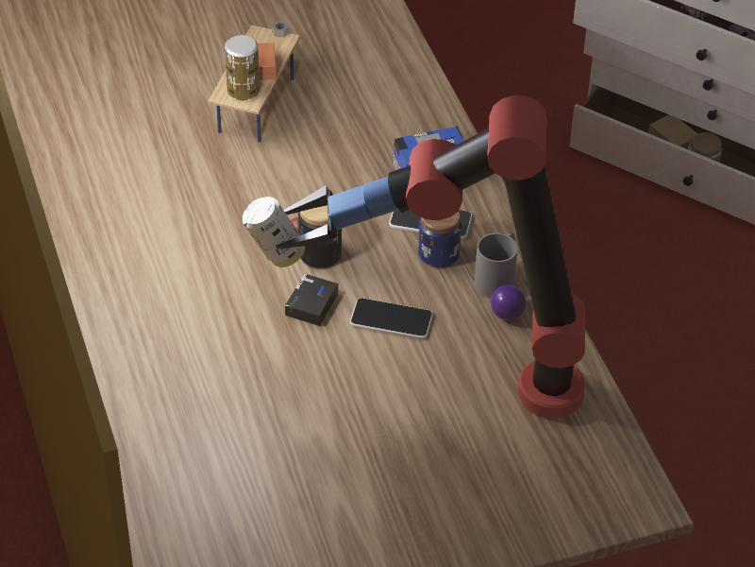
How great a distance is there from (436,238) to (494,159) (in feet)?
2.084

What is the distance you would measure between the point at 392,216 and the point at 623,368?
1170 mm

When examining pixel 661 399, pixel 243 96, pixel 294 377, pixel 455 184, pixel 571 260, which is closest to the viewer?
pixel 455 184

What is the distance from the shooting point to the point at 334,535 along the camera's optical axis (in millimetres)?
3219

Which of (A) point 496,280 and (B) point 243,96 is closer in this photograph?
(A) point 496,280

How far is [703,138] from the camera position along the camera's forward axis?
5.057 metres

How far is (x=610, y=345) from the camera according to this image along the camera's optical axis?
186.99 inches

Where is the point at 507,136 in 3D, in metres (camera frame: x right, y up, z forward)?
(0.201, 0.227, 2.943)

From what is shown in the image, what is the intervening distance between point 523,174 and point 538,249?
185 mm

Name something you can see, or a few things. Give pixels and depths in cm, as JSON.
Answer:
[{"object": "can", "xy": [242, 67], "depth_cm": 375.8}, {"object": "jar", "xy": [272, 231], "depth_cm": 315.0}]

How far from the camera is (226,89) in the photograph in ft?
12.595

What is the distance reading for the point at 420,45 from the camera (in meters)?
4.117

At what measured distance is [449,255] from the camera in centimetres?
363.4

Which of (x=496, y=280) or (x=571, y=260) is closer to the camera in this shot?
(x=496, y=280)

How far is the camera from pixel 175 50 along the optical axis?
4.093 metres

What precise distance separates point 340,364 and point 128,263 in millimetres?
481

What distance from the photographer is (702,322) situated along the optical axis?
4.808 meters

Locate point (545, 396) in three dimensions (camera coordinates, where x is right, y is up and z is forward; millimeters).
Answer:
(301, -201, 3393)
